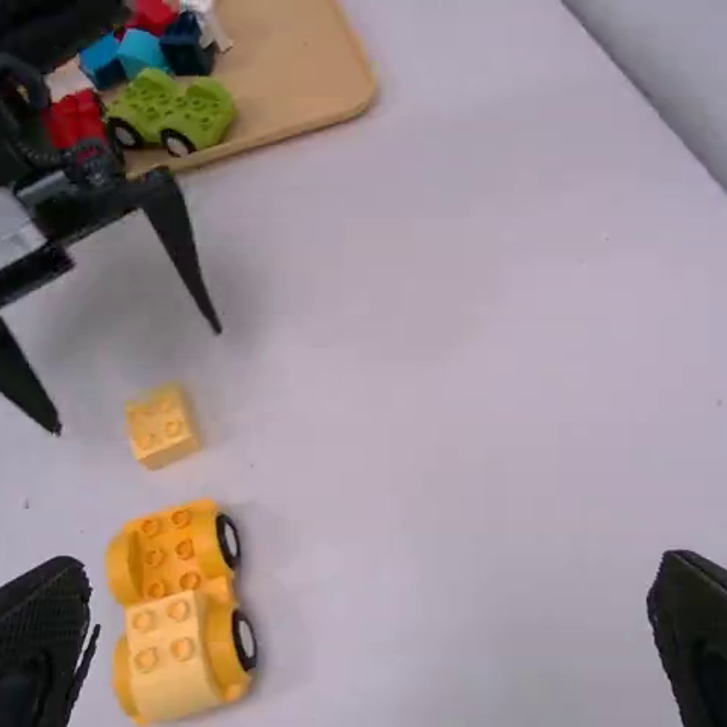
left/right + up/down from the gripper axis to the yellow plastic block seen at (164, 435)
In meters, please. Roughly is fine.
Left 0.12 m and down 0.10 m
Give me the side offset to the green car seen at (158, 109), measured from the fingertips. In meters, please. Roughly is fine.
Left 0.16 m
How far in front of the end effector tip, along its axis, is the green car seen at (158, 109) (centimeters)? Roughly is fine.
42 cm
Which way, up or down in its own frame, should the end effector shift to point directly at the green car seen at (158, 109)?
Up
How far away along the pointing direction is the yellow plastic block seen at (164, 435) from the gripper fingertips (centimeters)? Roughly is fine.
21 cm
